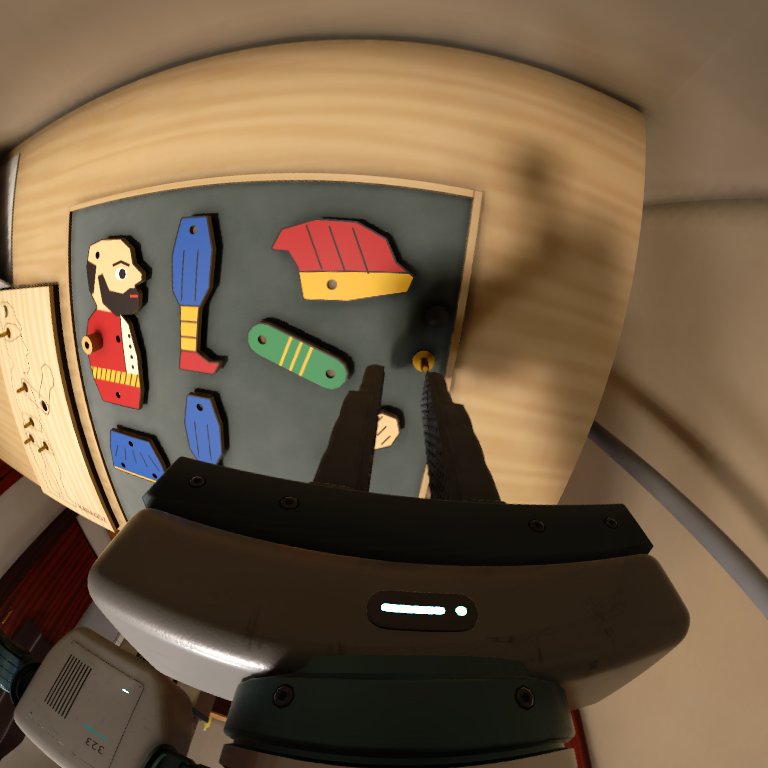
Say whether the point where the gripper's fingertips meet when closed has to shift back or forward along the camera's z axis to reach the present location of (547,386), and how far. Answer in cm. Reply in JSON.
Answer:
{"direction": "forward", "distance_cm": 4.9}

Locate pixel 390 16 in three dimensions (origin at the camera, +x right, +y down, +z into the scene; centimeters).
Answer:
(0.5, -26.2, 13.3)

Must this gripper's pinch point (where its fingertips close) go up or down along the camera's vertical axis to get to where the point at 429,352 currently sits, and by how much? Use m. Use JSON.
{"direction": "up", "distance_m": 0.024}

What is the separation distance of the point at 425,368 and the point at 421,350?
0.068ft

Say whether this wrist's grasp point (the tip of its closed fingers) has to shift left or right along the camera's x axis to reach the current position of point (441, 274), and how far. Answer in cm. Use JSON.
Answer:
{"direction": "right", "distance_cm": 2.8}

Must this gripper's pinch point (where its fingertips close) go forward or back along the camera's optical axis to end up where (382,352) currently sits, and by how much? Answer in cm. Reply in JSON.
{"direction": "forward", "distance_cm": 3.9}

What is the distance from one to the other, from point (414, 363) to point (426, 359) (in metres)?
0.010

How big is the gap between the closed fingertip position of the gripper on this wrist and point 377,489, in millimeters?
129

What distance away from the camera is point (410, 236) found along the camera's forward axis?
8.45 inches

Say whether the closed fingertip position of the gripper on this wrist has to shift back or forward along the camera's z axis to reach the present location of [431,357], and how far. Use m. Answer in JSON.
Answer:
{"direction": "forward", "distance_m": 0.032}

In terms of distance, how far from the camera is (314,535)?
62 millimetres

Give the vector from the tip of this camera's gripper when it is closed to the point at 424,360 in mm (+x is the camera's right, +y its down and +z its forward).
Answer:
(17, -18, 25)

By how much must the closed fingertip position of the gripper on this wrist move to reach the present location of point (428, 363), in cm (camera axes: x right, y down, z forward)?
(1.9, -1.6, 2.6)

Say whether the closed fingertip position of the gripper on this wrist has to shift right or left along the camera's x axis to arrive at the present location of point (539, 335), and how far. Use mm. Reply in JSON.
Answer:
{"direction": "right", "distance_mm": 111}

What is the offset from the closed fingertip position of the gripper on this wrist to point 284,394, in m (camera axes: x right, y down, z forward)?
(-0.093, 0.007, 0.056)

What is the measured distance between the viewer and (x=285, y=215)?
212mm

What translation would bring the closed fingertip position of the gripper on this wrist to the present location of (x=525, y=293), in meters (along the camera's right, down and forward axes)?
(0.095, -0.070, 0.023)

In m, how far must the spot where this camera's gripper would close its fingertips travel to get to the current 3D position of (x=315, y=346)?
0.074

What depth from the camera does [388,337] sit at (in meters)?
0.242
